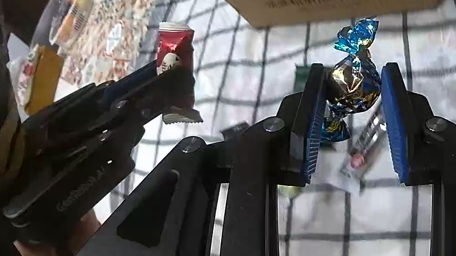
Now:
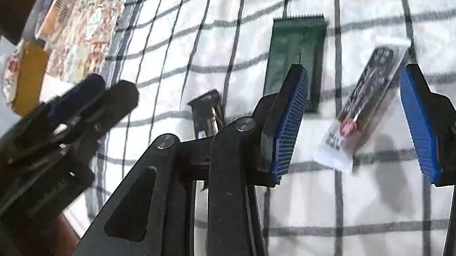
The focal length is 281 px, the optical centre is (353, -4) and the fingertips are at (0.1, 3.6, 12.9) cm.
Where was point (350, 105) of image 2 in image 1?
[359, 144]
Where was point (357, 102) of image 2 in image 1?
[365, 142]
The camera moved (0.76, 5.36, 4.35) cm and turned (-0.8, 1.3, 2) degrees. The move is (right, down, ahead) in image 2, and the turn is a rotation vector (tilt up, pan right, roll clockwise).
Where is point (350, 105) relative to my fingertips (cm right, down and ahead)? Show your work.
Same point in image 1: (359, 144)
Lens distortion: too large to triangulate
Depth ~ 18.7 cm
Right of the camera ~ -0.2 cm
Down from the camera ~ 7.7 cm
Offset = (right, down, depth) - fingertips = (-0.2, 7.7, 18.7) - (0.1, 3.6, 12.9) = (-0.3, 4.1, 5.8) cm
Between the fingers? no
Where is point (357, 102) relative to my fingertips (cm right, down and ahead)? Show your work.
Same point in image 1: (365, 142)
Lens distortion: too large to triangulate
Depth ~ 18.5 cm
Right of the camera ~ 0.3 cm
Down from the camera ~ 7.4 cm
Offset = (right, down, depth) - fingertips = (0.3, 7.4, 18.5) - (0.1, 3.6, 12.9) = (0.2, 3.8, 5.6) cm
Between the fingers? no
